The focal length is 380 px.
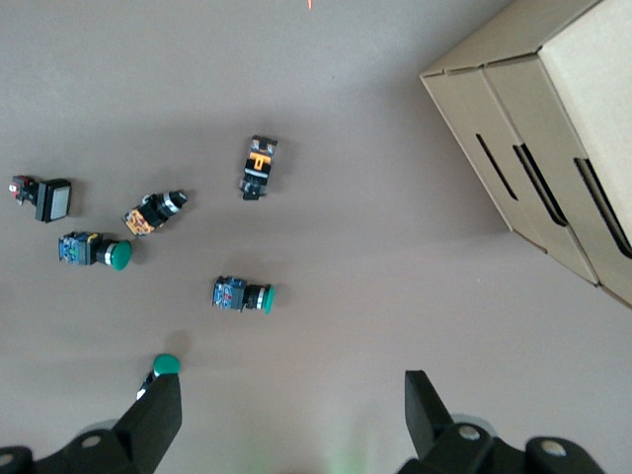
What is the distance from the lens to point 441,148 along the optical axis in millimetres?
472

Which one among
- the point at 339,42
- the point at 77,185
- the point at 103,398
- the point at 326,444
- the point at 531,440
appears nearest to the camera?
the point at 531,440

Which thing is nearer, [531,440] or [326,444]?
[531,440]

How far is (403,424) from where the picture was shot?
625mm

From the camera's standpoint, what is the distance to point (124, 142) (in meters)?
0.459

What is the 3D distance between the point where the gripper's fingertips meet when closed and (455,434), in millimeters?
78

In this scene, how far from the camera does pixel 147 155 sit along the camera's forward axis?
0.466 metres

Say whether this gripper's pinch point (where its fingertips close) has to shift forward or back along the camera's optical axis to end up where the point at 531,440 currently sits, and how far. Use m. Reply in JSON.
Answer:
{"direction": "back", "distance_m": 0.064}

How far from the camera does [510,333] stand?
1.867 feet

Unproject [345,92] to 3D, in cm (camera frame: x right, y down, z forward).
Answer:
(3.1, -17.1, 44.6)

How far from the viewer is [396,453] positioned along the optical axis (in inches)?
25.54

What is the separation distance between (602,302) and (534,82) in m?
0.470

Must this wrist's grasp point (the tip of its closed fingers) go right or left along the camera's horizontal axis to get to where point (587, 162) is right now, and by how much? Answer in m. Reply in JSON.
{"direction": "right", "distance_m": 0.179}

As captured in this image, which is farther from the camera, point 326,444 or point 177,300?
point 326,444

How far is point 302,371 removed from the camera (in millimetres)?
584

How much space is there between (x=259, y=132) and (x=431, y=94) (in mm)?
208

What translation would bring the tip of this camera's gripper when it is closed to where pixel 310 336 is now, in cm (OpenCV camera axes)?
(-0.1, 8.4, 39.8)

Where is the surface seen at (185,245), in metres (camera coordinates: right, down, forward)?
(-0.177, 0.009, 0.507)

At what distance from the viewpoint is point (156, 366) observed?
54.3 cm

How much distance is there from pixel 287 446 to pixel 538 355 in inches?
16.89

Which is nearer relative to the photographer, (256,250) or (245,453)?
(256,250)

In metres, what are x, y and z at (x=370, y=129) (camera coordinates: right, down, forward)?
(0.063, -0.132, 0.462)

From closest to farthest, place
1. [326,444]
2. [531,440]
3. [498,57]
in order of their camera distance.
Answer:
[531,440] < [498,57] < [326,444]

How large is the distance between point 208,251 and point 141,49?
0.821ft

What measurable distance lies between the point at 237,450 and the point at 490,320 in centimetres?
46.1

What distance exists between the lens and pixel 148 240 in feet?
1.653

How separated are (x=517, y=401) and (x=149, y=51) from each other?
0.725 meters
